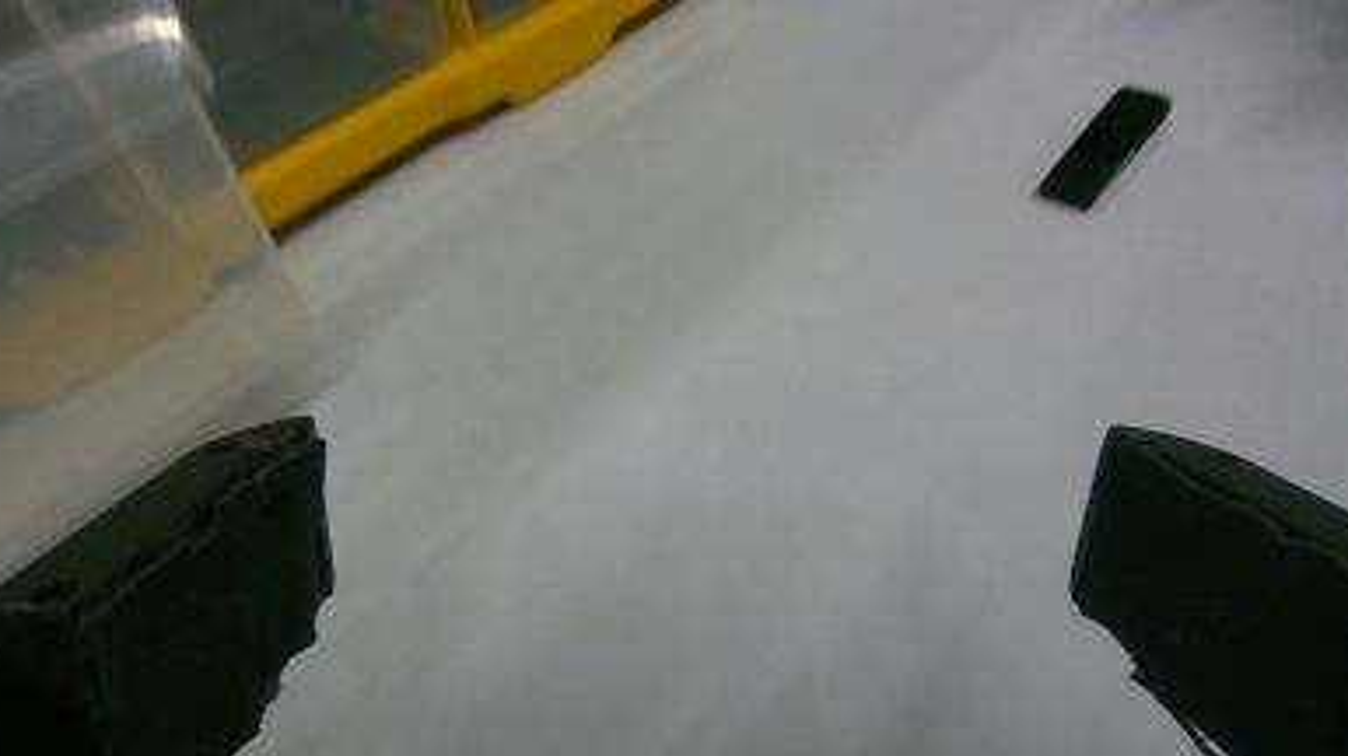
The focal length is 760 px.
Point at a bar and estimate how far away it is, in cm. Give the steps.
Location: (1104, 148)
Endpoints: (1083, 129), (1126, 164)
Size in the image = √((1126 - 1083)² + (164 - 129)²) = 55 px
Actual size ≈ 1.8 cm
Distance from the camera = focal length × actual size / size in the image = 760 × 1.8 / 55 = 24.9 cm
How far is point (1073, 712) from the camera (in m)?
0.144
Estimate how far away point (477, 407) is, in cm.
20.1
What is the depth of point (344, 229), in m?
0.254
